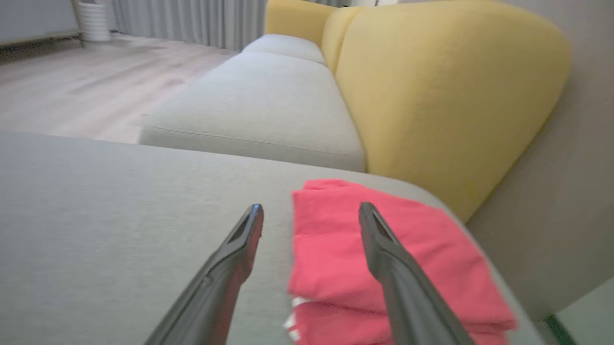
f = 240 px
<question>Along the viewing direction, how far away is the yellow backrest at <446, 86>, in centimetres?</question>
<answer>I'd estimate 43.1cm.</answer>
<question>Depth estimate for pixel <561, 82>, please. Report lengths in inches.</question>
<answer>Maybe 16.4in.</answer>
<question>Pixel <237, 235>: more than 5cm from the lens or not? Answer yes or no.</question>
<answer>Yes.</answer>
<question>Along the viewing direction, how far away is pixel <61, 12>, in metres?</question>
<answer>Depth: 1.858m.</answer>
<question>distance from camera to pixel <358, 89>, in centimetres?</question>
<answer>Pixel <358, 89> sits about 82.9cm away.</answer>
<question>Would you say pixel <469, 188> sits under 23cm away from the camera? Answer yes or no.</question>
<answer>No.</answer>
